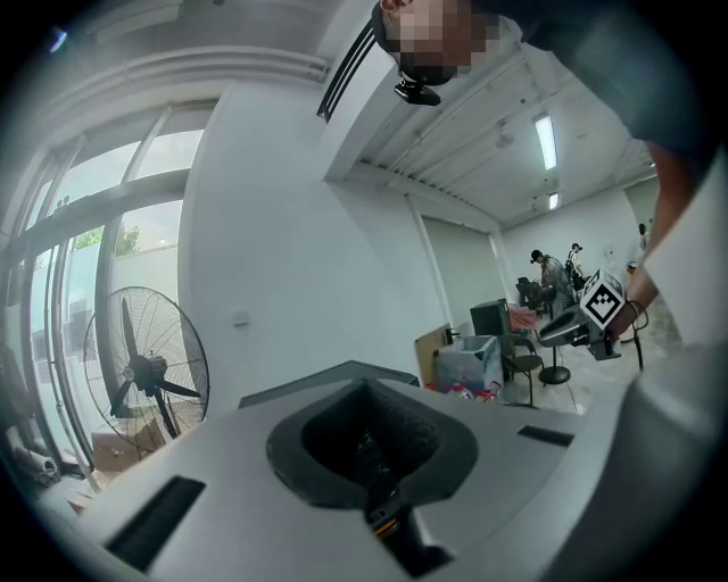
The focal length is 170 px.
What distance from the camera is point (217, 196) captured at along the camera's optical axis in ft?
3.200

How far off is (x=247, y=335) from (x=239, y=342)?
6.6cm

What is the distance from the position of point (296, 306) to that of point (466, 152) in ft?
8.510

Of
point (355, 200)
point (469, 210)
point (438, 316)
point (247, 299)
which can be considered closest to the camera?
point (247, 299)

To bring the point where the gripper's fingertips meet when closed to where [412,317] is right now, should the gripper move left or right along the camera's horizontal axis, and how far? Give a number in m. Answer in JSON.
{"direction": "right", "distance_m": 0.498}

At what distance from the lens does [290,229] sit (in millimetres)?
1226

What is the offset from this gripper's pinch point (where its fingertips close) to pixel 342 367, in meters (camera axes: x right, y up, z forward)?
(-0.105, -0.350, 0.757)

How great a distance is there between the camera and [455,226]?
286.0cm

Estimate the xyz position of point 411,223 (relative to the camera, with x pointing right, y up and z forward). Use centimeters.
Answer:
(61.5, 84.8, 198.6)

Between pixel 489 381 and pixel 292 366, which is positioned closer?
pixel 292 366

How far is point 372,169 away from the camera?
67.22 inches

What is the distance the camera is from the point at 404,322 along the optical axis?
1.590 meters

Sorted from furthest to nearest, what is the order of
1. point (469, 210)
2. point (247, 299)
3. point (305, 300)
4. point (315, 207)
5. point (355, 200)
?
1. point (469, 210)
2. point (355, 200)
3. point (315, 207)
4. point (305, 300)
5. point (247, 299)

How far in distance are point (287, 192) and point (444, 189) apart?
2377 mm

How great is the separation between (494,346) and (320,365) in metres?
1.623

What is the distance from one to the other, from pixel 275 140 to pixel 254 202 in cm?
86.3

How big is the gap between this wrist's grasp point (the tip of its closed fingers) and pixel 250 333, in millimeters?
1129

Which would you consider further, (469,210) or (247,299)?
(469,210)

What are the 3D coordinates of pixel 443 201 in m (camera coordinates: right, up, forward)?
(1.274, 1.411, 2.349)

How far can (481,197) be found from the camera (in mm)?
2628

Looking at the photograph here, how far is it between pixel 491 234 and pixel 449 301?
10.740ft

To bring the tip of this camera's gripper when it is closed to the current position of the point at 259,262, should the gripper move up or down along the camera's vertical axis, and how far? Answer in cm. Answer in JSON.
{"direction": "up", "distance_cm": 26.1}

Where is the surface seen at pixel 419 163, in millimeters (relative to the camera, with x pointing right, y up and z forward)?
(713, 1591, 1764)

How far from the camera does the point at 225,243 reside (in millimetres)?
975

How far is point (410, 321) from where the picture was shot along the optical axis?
1.627 meters

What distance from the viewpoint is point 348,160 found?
1308mm

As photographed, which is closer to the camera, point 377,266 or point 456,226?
point 377,266
